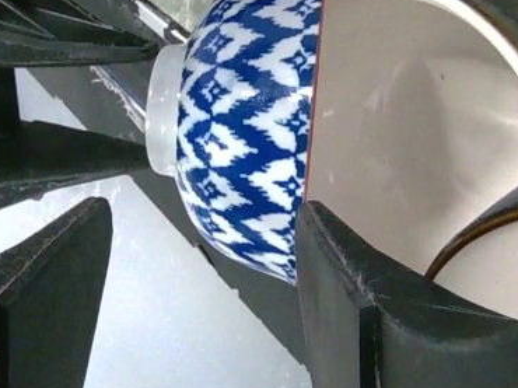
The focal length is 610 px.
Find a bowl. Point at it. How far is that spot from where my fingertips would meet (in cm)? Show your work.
Where the fingertips would meet: at (203, 209), depth ≈ 14.9 cm
Bowl: at (332, 79), depth ≈ 17.2 cm
Forward = object depth - fingertip depth = 17.2 - 14.9 = 2.3 cm
Right of the fingertips ≈ 3.6 cm
Down from the fingertips ≈ -3.4 cm
Straight-line distance = √(forward² + right² + down²) = √(2.3² + 3.6² + (-3.4)²) = 5.5 cm
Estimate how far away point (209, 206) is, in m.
0.188
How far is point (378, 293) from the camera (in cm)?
8.4
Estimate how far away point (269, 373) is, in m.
0.345
